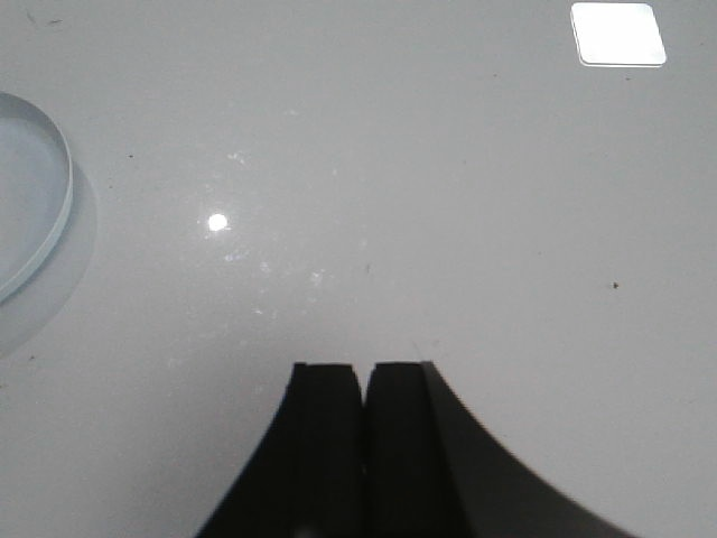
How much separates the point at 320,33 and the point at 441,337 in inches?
10.38

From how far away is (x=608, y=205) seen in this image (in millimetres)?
363

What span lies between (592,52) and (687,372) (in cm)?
25.0

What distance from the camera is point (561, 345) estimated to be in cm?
31.9

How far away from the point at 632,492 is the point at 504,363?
0.087 m

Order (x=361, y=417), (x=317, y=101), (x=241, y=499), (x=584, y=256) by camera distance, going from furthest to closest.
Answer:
(x=317, y=101) > (x=584, y=256) > (x=361, y=417) > (x=241, y=499)

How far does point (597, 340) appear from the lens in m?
0.321

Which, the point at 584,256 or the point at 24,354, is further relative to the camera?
the point at 584,256

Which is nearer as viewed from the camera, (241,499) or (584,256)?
(241,499)

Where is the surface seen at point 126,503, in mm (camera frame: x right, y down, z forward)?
(-116, 125, 282)

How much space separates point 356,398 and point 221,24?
41.5cm

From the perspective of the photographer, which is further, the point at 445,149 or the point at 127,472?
the point at 445,149

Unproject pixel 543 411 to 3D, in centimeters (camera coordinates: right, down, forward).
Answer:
(10.3, 8.5, 30.2)

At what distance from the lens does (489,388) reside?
12.14 inches

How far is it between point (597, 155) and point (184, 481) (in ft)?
1.081

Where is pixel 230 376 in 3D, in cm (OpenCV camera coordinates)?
(-7.0, 6.8, 31.1)

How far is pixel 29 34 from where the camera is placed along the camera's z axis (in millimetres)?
437

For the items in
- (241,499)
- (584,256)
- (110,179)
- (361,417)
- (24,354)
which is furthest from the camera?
(110,179)

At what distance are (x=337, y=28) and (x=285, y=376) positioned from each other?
0.280 metres

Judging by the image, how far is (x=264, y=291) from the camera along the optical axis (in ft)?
1.098

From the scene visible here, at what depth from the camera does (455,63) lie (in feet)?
1.386

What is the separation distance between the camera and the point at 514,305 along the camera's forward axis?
33.1cm

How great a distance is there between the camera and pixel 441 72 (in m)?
0.418
